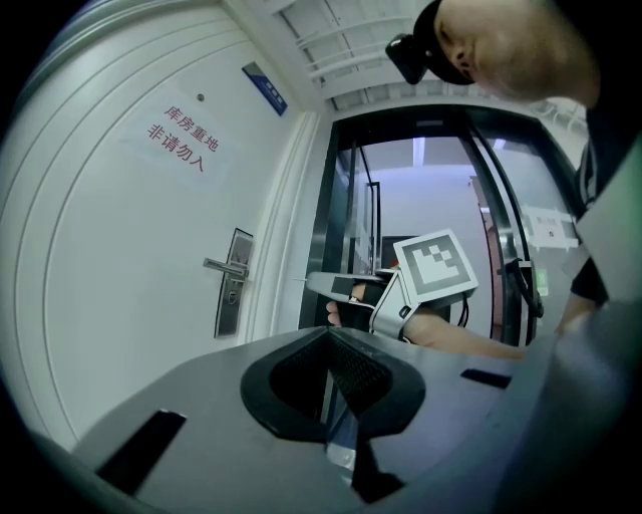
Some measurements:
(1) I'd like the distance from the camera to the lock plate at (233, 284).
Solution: about 40.8 cm
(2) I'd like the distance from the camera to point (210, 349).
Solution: about 32.4 cm
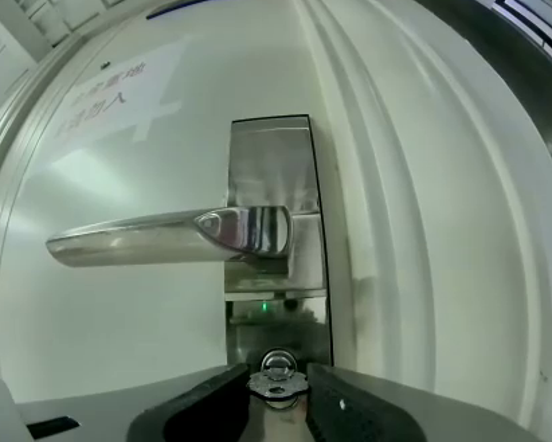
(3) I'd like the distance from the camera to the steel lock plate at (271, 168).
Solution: about 15.4 cm
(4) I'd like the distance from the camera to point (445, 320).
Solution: about 7.6 cm
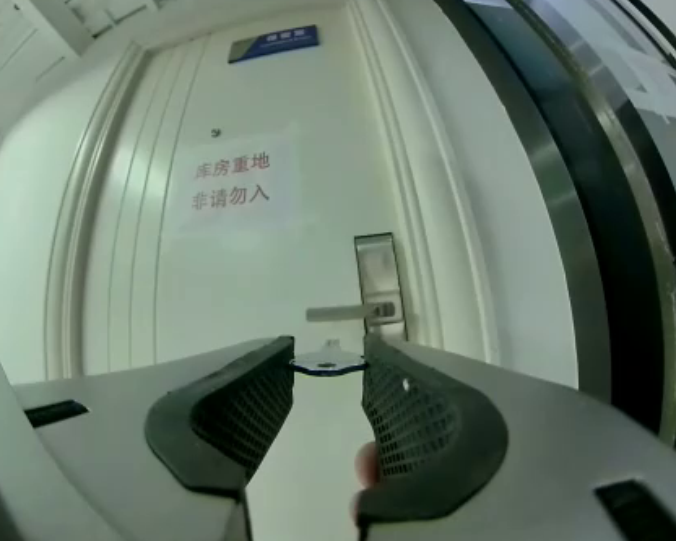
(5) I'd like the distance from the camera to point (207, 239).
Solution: about 46.0 cm
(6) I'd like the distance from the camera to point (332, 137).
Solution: about 47.3 cm
